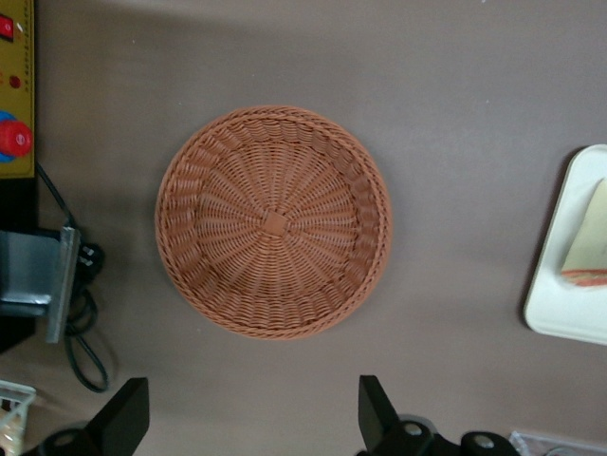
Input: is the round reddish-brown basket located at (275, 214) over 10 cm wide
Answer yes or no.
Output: Yes
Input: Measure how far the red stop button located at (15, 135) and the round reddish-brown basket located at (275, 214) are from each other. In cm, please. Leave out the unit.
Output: 32.3
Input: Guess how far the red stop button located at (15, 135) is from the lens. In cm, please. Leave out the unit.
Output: 43.5
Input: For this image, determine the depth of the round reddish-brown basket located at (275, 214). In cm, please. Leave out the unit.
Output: 49.7
